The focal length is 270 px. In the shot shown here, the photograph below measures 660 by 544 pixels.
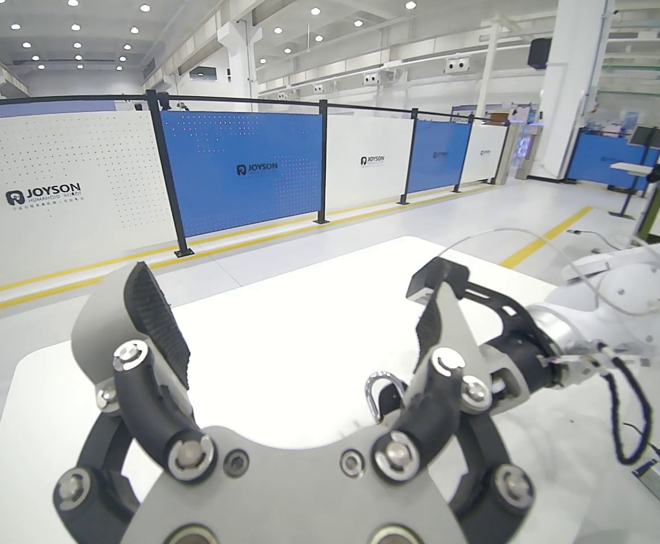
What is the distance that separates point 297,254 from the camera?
7.066 ft

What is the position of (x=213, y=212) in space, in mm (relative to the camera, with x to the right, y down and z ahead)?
(-951, -489, 2150)

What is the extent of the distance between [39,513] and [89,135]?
203.0cm

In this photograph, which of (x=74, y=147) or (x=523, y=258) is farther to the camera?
(x=523, y=258)

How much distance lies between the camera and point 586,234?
3019 mm

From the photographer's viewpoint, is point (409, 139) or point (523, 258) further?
point (409, 139)

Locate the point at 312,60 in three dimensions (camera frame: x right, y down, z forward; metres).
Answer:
(-0.414, -5.197, 6.496)

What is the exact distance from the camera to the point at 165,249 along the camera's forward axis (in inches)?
79.47

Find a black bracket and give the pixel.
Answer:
(437, 279)

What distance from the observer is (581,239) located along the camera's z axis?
2.88 m

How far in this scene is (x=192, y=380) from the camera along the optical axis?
14.37 inches

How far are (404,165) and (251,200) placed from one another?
216.5 centimetres

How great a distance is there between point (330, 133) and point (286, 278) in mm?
2412

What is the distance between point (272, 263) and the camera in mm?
2012

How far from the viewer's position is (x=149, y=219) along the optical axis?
186.3 centimetres

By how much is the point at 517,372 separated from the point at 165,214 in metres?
2.25

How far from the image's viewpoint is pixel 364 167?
3.11 m

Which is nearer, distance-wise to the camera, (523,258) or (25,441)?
(25,441)
